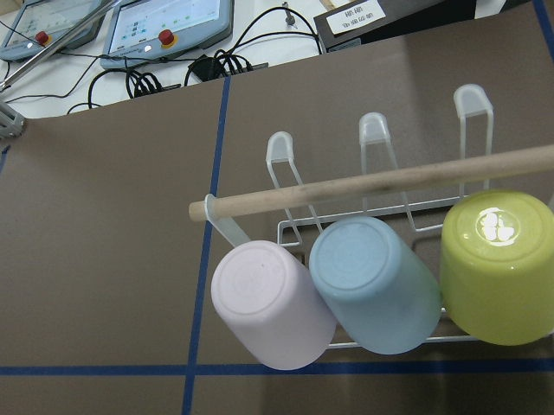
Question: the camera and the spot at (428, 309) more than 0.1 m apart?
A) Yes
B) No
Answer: A

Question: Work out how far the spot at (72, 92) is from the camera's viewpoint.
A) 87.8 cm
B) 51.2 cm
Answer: A

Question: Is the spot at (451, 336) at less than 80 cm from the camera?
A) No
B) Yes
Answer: B

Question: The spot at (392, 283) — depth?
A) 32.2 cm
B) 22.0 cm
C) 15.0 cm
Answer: B

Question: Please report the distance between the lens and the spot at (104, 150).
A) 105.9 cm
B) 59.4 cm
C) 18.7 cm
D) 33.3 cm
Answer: B

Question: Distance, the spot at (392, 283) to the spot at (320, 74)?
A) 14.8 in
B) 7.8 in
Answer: A

